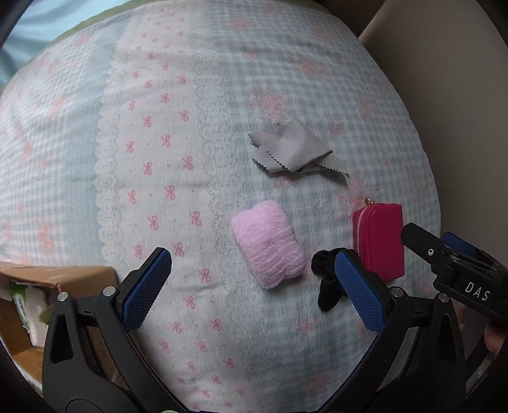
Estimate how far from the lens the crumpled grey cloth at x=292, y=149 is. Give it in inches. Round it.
About 8 in.

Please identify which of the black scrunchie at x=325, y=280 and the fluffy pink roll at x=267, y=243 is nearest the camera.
The fluffy pink roll.

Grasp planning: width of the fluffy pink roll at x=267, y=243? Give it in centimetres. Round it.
About 5 cm.

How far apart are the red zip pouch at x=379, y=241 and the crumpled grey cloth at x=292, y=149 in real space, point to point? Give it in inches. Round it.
About 6 in.

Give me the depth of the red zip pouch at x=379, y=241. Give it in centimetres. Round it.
About 19 cm.

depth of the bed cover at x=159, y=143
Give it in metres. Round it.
About 0.20 m.

